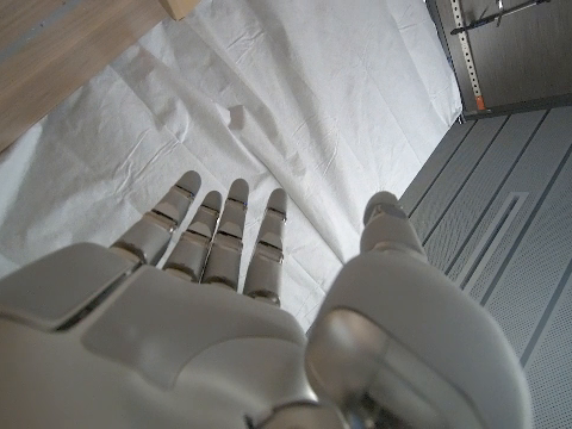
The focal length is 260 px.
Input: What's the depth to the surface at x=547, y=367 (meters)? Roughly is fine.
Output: 1.09 m
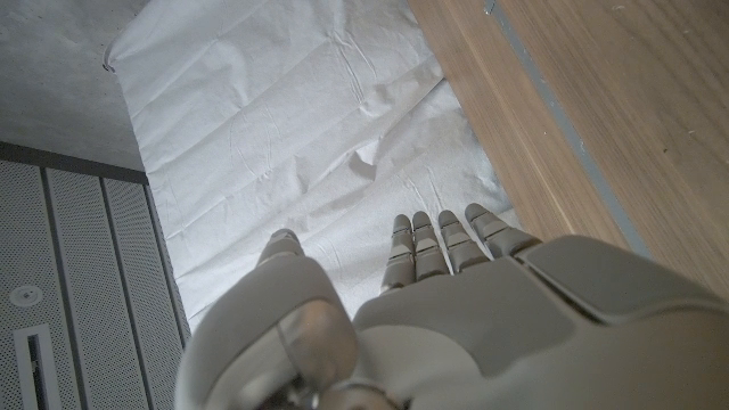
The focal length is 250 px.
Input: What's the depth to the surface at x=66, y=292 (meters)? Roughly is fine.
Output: 1.01 m
